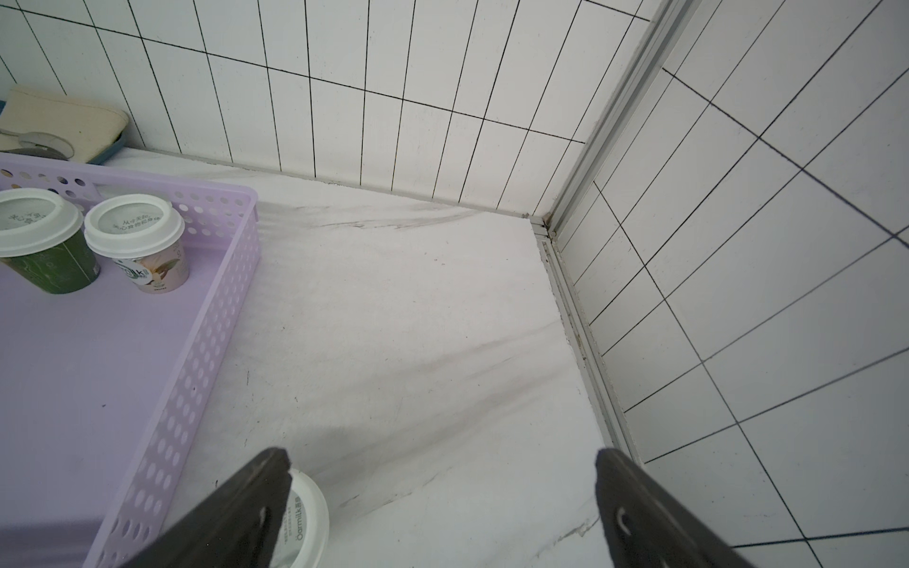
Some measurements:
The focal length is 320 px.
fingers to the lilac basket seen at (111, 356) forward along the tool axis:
17.0cm.
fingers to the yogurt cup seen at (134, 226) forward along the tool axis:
23.0cm.
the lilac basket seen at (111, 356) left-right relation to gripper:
Left.
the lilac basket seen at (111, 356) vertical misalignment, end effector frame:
Down 10.0cm.
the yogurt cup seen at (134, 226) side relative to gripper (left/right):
Left.
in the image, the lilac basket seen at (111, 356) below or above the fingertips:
Above.
